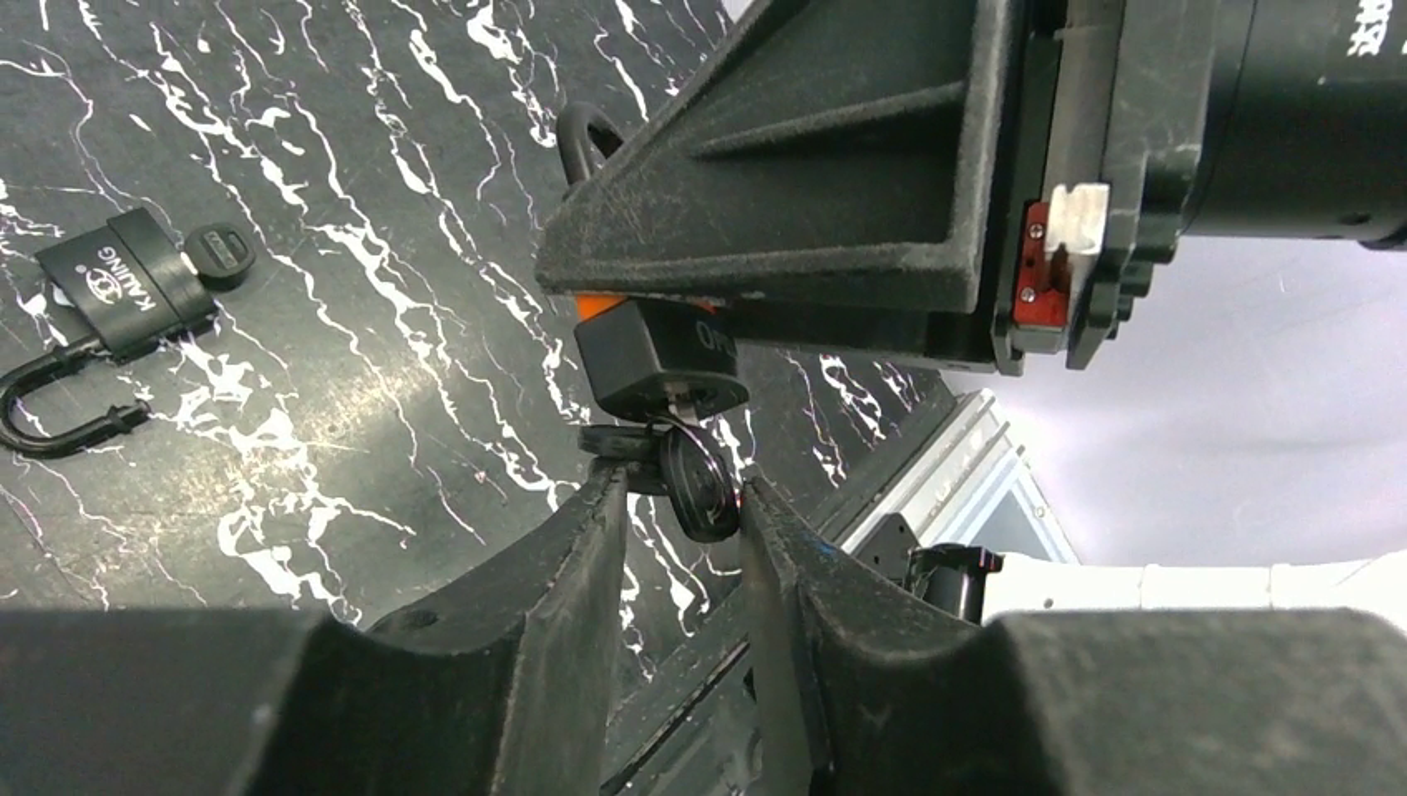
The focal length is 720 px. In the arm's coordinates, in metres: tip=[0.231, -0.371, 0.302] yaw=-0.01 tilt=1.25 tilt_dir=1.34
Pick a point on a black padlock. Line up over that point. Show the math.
Black padlock: pixel (130, 281)
Where the gripper would land: (678, 490)
Offset right in the image ≈ -0.134 m
Offset up in the image ≈ 0.124 m
Image right, in the arm's axes = (cos(yaw), sin(yaw)) = (cos(-0.01), sin(-0.01)) = (1.000, -0.010)
Image up, in the arm's axes = (-sin(yaw), cos(yaw)) = (0.010, 1.000)
Move = offset right * image right + offset up * image up = -0.134 * (1.000, -0.010) + 0.124 * (0.010, 1.000) = (-0.133, 0.125) m
Goal = tip + move = (0.231, -0.371) + (-0.133, 0.125) = (0.098, -0.246) m
Distance to move = sqrt((-0.133)^2 + 0.125^2) = 0.183 m
Already lined up (within 0.02 m)? 0.183 >= 0.02, so no
